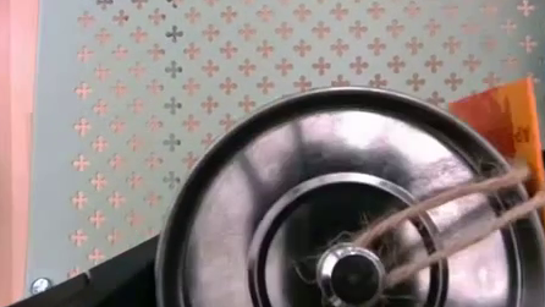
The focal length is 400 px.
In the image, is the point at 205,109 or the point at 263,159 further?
the point at 205,109

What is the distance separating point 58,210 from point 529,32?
0.707 ft

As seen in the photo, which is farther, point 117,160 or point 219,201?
point 117,160

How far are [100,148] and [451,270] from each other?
0.504 feet

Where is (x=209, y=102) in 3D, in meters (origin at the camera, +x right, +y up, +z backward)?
(-0.026, 0.022, -0.175)

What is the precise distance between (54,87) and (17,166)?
0.185 metres

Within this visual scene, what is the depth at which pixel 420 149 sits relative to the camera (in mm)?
77

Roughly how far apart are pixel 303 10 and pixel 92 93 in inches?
3.90

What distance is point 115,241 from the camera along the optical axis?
172 mm

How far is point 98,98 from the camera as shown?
7.15 inches

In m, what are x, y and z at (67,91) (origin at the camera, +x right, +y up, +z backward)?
(-0.089, 0.027, -0.184)

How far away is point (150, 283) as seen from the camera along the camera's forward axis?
79 mm

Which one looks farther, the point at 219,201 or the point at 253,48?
the point at 253,48

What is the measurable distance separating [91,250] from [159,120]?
6.2 cm

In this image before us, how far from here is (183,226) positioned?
79 millimetres

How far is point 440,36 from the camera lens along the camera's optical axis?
0.166 m

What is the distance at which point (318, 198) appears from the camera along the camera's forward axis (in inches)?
3.06

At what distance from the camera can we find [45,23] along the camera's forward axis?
0.622 ft

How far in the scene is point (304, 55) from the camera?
0.173m

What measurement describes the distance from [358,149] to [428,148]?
0.014m

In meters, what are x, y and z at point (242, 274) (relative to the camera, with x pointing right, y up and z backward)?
(-0.006, -0.024, -0.077)
